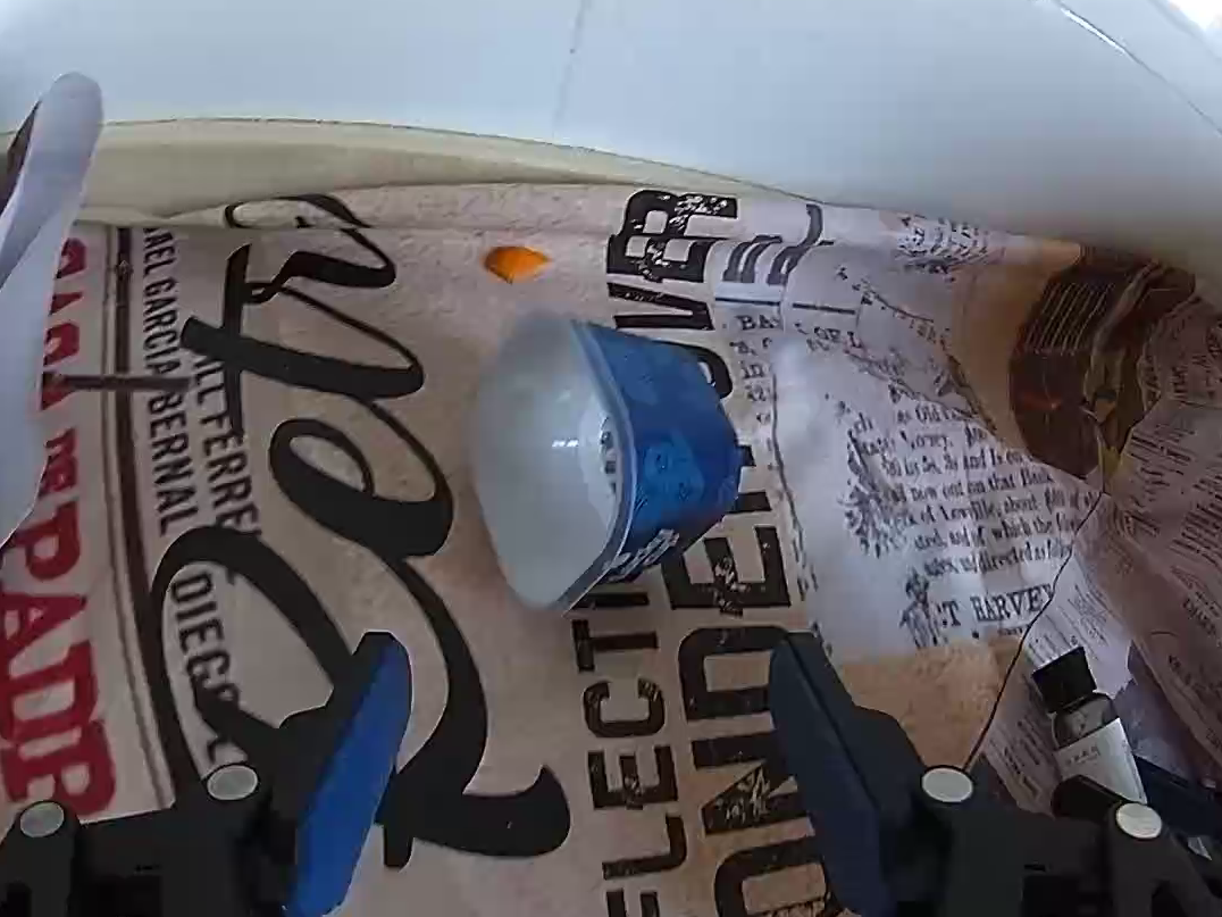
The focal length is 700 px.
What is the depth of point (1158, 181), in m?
0.230
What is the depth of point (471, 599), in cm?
18.1
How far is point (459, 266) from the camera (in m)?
0.243
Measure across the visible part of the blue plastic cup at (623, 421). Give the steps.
True span ≈ 6.9 cm
Endpoints: (477, 500), (704, 378)
Span in pixels = √((704 - 477)² + (500 - 378)²) = 258 px
